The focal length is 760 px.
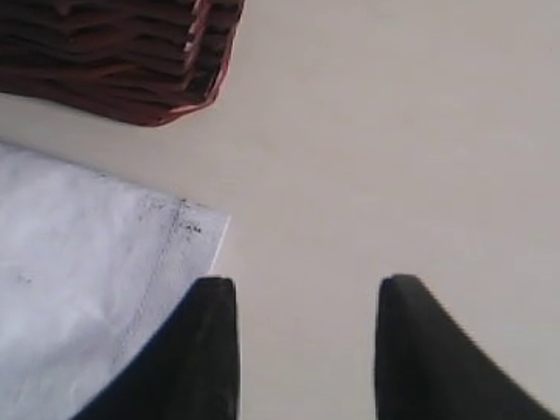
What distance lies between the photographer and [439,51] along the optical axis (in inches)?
13.32

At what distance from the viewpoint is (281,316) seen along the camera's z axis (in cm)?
29.8

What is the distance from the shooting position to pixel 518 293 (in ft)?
1.038

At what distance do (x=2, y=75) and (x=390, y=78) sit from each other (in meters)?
0.159

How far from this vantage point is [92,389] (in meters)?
0.280

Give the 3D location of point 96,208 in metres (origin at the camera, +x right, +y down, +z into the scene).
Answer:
(-0.069, -0.001, 0.294)

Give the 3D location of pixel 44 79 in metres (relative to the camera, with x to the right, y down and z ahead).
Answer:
(-0.088, -0.049, 0.287)

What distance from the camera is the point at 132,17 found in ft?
0.779

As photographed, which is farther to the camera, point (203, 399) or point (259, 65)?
point (259, 65)

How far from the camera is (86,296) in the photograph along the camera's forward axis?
28.7 cm

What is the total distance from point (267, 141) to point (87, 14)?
101 mm

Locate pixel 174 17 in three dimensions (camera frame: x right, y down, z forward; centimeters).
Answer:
(-3.3, -5.9, 23.3)

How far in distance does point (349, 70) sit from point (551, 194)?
0.335 ft

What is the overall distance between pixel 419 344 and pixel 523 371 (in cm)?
23.2

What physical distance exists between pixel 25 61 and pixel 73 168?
4.5 centimetres

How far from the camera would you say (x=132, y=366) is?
9.2 centimetres

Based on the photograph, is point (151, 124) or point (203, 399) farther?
point (151, 124)

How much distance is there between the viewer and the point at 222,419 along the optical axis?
10.6 centimetres

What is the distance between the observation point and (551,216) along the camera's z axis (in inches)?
12.89

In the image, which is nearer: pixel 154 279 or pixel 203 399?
pixel 203 399

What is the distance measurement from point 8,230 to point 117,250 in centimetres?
3.9
